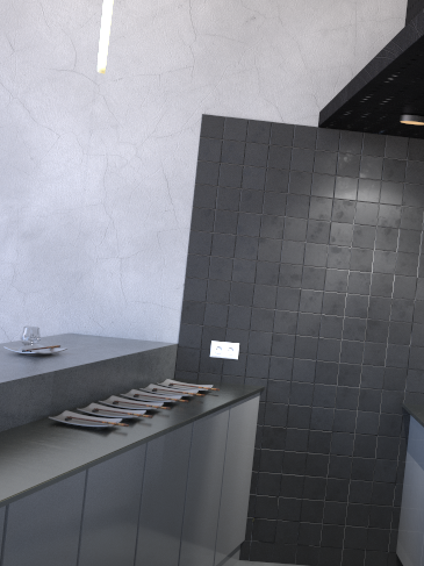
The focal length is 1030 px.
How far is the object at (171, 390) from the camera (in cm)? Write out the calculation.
Edges: (145, 387), (200, 393)
True span: about 26.0 cm
Span in the image = sqrt((200 - 145)^2 + (393 - 387)^2) = 55 px
Distance = focal length * true span / span in the image = 1030 * 26.0 / 55 = 486.9 cm
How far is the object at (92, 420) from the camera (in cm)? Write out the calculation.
Edges: (55, 415), (120, 427)
True span: about 25.7 cm
Span in the image = sqrt((120 - 55)^2 + (427 - 415)^2) = 66 px
Distance = focal length * true span / span in the image = 1030 * 25.7 / 66 = 401.1 cm
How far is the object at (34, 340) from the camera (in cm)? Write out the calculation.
Edges: (4, 347), (65, 347)
True span: about 26.6 cm
Span in the image = 65 - 4 = 61 px
Distance = focal length * true span / span in the image = 1030 * 26.6 / 61 = 449.1 cm
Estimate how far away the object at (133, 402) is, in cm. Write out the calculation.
Edges: (102, 400), (165, 407)
True span: about 27.2 cm
Span in the image = sqrt((165 - 102)^2 + (407 - 400)^2) = 63 px
Distance = focal length * true span / span in the image = 1030 * 27.2 / 63 = 444.7 cm
